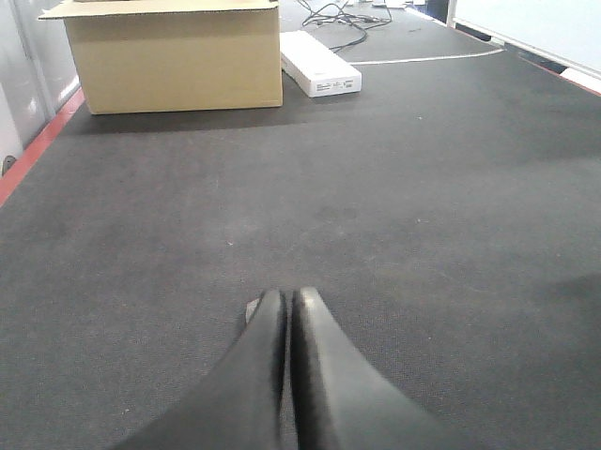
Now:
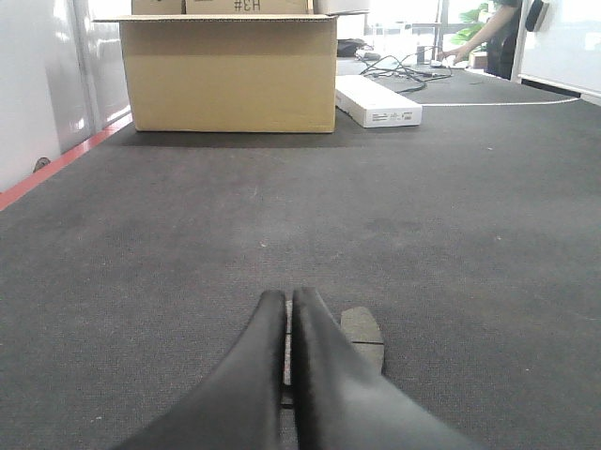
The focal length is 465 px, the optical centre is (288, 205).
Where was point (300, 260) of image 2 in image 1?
[261, 255]
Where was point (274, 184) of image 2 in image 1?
[233, 173]
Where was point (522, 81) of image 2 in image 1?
[456, 25]
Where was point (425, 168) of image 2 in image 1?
[364, 145]
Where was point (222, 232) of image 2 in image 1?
[193, 232]
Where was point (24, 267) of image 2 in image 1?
[29, 284]
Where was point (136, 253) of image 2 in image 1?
[123, 261]
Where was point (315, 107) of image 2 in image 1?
[263, 83]
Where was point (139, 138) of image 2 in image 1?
[96, 123]
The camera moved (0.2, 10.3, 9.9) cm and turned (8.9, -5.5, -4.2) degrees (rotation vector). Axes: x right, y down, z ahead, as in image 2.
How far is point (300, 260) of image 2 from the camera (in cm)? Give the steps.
In image 1: (261, 255)
Lens distortion: small
Corrected for the turn = (261, 255) rotated by (-8.9, 5.5, 4.2) degrees = (299, 329)
Shift in y = 329 - 260 = 69 px
Pixels from centre = 329 - 205 = 124 px
Depth = (focal length · move down - pixels from centre · move ahead) / shift = (465 · 10.3 - 124 · 9.9) / 69 = (4789.5 - 1227.6) / 69 = 3561.9 / 69 = 51.6 cm
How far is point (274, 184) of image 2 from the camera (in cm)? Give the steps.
In image 1: (233, 173)
Lens distortion: small
Corrected for the turn = (233, 173) rotated by (-8.9, 5.5, 4.2) degrees = (278, 243)
Shift in y = 243 - 184 = 59 px
Pixels from centre = 243 - 205 = 38 px
Depth = (focal length · move down - pixels from centre · move ahead) / shift = (465 · 10.3 - 38 · 9.9) / 59 = (4789.5 - 376.2) / 59 = 4413.3 / 59 = 74.8 cm
